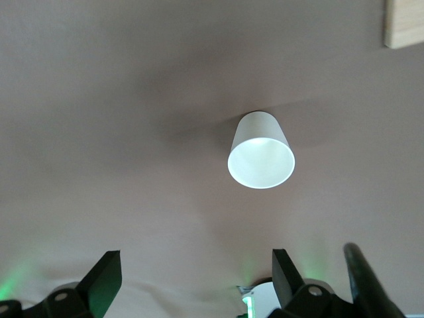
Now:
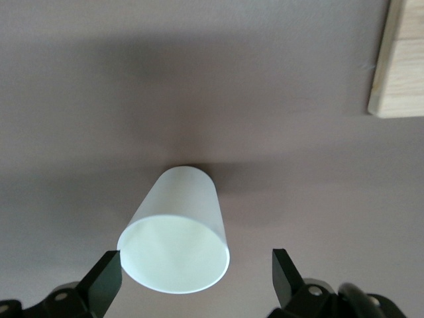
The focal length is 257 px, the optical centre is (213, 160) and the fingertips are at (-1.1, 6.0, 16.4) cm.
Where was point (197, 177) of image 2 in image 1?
[265, 117]
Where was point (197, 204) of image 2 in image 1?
[269, 132]
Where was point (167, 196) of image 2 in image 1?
[250, 130]
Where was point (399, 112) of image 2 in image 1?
[408, 42]
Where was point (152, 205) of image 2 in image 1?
[243, 136]
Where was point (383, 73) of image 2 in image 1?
[391, 16]
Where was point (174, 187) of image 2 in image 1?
[252, 124]
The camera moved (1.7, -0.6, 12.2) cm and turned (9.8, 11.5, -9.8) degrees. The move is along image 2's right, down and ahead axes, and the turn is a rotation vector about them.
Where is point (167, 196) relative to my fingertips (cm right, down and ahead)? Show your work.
Same point in image 1: (250, 130)
Lens distortion: small
Corrected for the turn = (250, 130) rotated by (-9.8, -11.5, 9.8) degrees = (199, 176)
Shift in x = 199 - 167 = 32 px
Pixels from centre = 199 - 213 = -14 px
Depth = (focal length * move right - pixels from centre * move ahead) / shift = (257 * 1.7 - (-14) * 12.2) / 32 = (436.9 - (-170.8)) / 32 = 607.7 / 32 = 19.0 cm
Right of the camera = (x - centre x) * depth / focal length = (167 - 213) * 19.0 / 257 = -3.4 cm
Down from the camera = (y - centre y) * depth / focal length = (196 - 160) * 19.0 / 257 = 2.7 cm
From the fingertips = (right, down, depth) - fingertips = (-3.4, 2.7, 19.0) - (-1.1, 6.0, 16.4) = (-2.3, -3.3, 2.6) cm
Would closing now pinch that exact spot? no
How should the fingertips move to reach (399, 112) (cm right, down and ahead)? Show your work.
Same point in image 1: (408, 42)
Lens distortion: small
Corrected for the turn = (408, 42) rotated by (-9.8, -11.5, 9.8) degrees = (341, 127)
Shift in x = 341 - 399 = -58 px
Pixels from centre = 341 - 213 = 128 px
Depth = (focal length * move right - pixels from centre * move ahead) / shift = (257 * 1.7 - 128 * 12.2) / (-58) = (436.9 - 1561.6) / (-58) = -1124.7 / (-58) = 19.4 cm
Right of the camera = (x - centre x) * depth / focal length = (399 - 213) * 19.4 / 257 = 14.0 cm
Down from the camera = (y - centre y) * depth / focal length = (112 - 160) * 19.4 / 257 = -3.6 cm
From the fingertips = (right, down, depth) - fingertips = (14.0, -3.6, 19.4) - (-1.1, 6.0, 16.4) = (15.1, -9.6, 3.0) cm
Would closing now pinch that exact spot? no
